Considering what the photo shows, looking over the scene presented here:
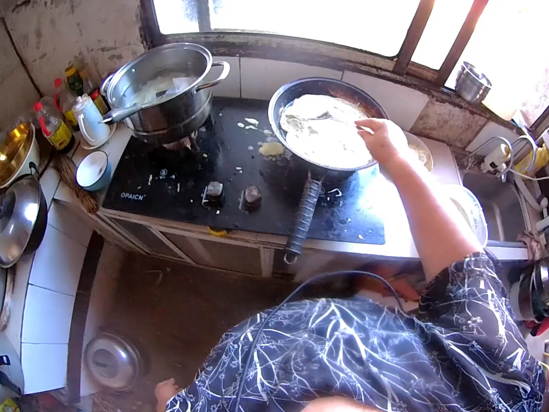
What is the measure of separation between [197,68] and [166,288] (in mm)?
1124

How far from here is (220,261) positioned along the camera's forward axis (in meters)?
1.11

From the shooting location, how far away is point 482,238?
590 mm

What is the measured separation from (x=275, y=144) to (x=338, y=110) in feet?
0.63

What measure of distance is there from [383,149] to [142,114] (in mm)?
505

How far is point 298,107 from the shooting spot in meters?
0.60

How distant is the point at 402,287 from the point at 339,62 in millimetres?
852

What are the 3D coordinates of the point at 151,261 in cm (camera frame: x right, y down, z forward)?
(-63.9, 29.2, 116.5)

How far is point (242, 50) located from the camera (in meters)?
0.68

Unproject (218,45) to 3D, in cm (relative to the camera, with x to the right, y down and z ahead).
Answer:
(-18.2, -50.7, 65.7)

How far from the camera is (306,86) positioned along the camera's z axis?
617mm

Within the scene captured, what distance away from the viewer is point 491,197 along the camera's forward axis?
0.91m

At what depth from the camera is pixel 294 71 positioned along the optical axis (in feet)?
2.37

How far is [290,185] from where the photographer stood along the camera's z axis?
24.18 inches

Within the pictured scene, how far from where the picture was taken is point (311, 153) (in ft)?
1.77

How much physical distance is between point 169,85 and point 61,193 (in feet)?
2.01

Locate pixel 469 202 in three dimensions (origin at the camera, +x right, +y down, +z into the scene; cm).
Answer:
(68.7, -0.4, 68.5)

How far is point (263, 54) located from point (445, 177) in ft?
2.50
